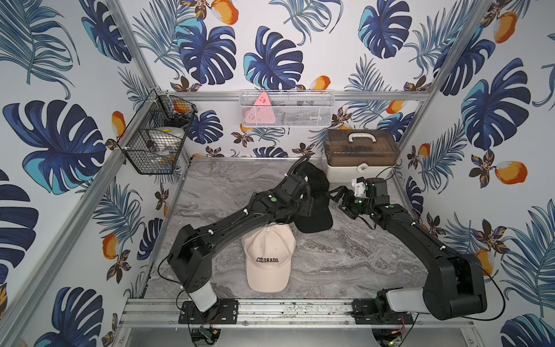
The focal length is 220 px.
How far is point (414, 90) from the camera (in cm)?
94.8
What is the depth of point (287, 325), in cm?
74.6
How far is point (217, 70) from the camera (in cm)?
87.7
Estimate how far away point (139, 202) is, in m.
0.860
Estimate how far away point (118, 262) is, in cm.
73.6
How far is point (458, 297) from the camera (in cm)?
43.4
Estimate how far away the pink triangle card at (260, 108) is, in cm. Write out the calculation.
Physical span: about 11.6 cm
Endpoints: (260, 94), (260, 123)
Span in pixels = 123 - 94 = 29 px
Depth = focal length * physical span / span in pixels = 220 * 11.6 / 29 = 88.0 cm
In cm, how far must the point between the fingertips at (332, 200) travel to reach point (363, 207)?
15.3
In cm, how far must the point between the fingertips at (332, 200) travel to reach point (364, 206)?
16.2
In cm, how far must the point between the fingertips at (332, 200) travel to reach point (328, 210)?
16.6
